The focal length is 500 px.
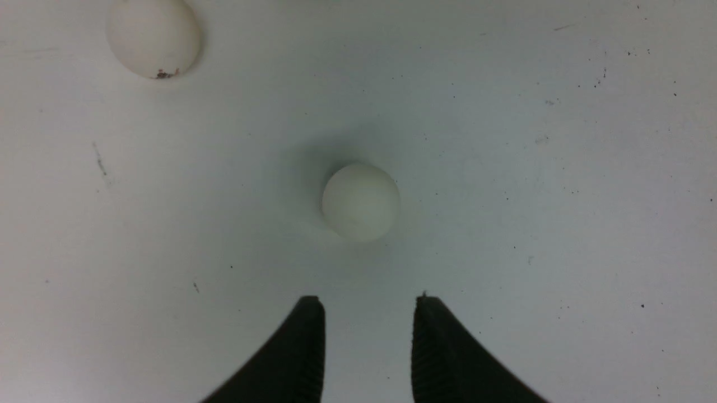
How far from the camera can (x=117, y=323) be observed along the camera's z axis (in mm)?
227

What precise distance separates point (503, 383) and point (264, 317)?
0.621 ft

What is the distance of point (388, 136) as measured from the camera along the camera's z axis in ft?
0.984

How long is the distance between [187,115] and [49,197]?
72 millimetres

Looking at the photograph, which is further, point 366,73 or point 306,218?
point 366,73

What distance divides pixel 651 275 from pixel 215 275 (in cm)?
30.4

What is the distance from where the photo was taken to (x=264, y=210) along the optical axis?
0.861 feet

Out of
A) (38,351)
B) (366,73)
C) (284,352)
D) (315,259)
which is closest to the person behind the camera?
(284,352)

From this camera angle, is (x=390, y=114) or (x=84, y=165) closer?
(x=84, y=165)

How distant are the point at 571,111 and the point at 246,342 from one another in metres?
0.272

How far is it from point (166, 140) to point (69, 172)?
0.044m

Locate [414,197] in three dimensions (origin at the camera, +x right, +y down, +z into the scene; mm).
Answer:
(31, -6, 300)

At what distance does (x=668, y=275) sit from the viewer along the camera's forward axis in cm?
37.3

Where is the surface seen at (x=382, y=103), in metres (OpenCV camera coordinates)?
(0.012, -0.062, 0.302)

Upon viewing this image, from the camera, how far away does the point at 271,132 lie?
0.892 feet

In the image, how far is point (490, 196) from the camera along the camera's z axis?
322 millimetres

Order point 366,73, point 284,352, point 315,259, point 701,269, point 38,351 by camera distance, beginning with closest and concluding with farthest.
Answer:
point 284,352, point 38,351, point 315,259, point 366,73, point 701,269

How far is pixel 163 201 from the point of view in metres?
0.244

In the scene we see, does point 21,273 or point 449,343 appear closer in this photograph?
point 449,343

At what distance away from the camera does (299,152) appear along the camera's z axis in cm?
27.6

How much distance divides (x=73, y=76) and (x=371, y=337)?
0.642ft

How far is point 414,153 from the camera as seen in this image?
30.5 centimetres

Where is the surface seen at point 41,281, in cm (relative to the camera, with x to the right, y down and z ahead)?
(-13.8, 3.2, 21.9)
